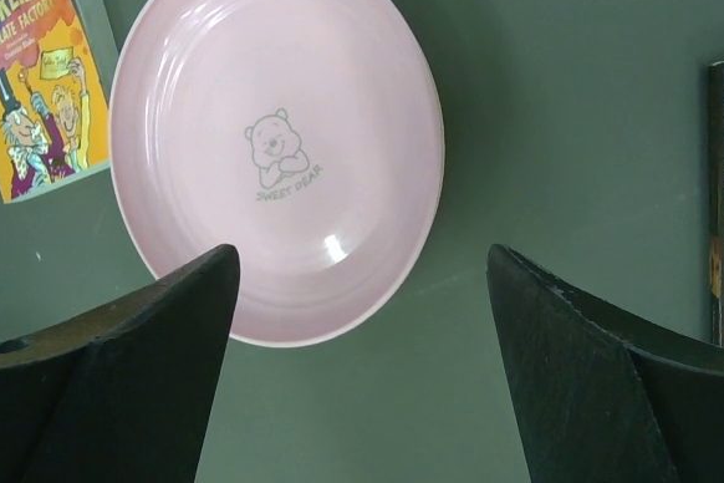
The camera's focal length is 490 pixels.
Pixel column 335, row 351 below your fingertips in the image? yes
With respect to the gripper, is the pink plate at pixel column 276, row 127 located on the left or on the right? left
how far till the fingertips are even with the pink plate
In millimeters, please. 113 mm
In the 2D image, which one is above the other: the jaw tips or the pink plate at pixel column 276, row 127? the pink plate at pixel column 276, row 127
